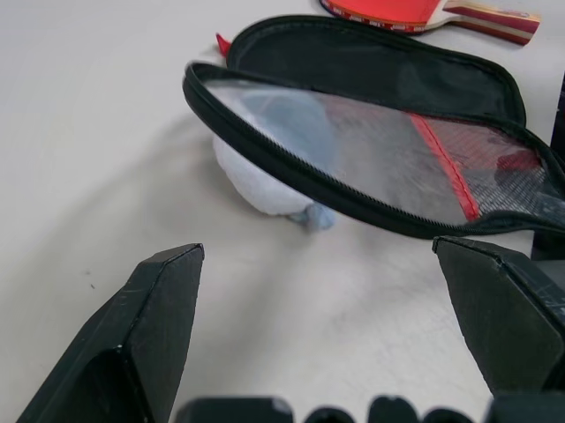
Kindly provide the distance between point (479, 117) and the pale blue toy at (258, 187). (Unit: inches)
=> 7.8 in.
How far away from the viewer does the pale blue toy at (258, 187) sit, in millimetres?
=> 190 mm.
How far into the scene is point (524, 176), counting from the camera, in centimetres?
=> 22.8 cm.
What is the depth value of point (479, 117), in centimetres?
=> 27.3 cm.
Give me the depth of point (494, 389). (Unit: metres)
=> 0.074 m.
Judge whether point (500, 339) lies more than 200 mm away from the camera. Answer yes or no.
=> No.
